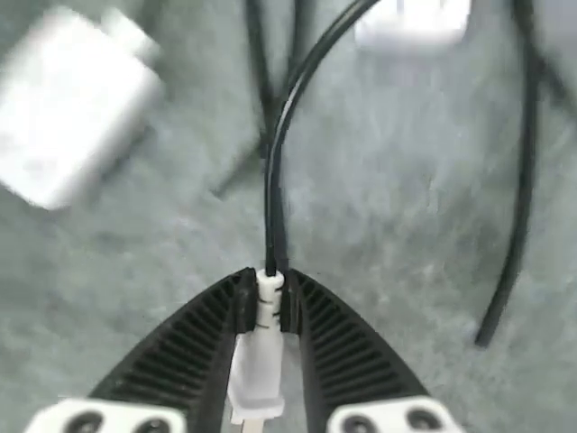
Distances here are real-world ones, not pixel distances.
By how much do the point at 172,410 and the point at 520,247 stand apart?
0.126 metres

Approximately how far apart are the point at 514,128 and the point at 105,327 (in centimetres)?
15.4

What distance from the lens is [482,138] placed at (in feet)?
0.446

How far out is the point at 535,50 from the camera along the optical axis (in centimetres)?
13.3

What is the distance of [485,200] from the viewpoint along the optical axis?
0.140 metres

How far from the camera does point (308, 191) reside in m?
0.142

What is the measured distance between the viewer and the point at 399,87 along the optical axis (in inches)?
5.17

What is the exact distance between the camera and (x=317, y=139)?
137mm

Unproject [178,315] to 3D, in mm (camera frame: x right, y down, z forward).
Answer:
(-26, 25, 102)

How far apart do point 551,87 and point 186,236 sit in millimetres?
132

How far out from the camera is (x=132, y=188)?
0.458ft

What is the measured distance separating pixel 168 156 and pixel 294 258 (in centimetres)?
5.6

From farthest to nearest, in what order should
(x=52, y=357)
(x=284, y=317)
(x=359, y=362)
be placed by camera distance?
1. (x=52, y=357)
2. (x=284, y=317)
3. (x=359, y=362)

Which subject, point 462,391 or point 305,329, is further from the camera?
point 462,391

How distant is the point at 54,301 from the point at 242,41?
10.8 cm

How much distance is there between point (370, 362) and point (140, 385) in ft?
0.157

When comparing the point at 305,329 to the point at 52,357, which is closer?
the point at 305,329

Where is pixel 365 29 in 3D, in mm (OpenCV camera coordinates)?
(25, -57, 128)

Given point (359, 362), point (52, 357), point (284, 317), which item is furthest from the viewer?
point (52, 357)

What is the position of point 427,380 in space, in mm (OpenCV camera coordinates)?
(53, 61, 151)

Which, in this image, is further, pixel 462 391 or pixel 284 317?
pixel 462 391

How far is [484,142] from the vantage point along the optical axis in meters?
0.136

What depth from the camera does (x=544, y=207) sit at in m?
0.142
